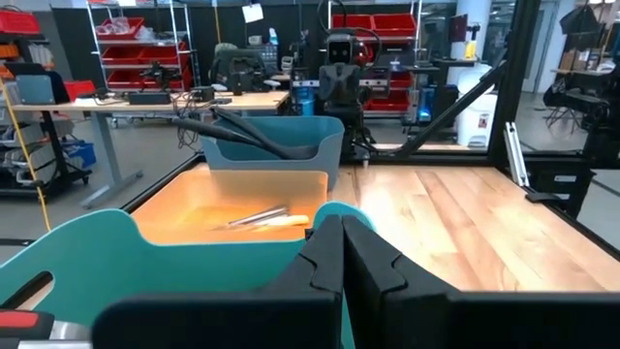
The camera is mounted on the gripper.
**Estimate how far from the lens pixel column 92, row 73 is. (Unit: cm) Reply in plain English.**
409 centimeters, roughly.

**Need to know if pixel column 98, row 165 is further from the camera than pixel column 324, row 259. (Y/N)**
Y

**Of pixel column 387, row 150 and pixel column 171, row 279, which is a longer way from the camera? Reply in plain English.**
That's pixel column 387, row 150.

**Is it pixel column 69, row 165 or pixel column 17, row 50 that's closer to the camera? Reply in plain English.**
Should be pixel column 17, row 50.

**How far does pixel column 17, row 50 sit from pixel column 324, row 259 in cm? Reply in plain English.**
My estimate is 298 centimeters.

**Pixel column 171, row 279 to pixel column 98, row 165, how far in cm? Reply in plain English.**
About 330 centimeters.

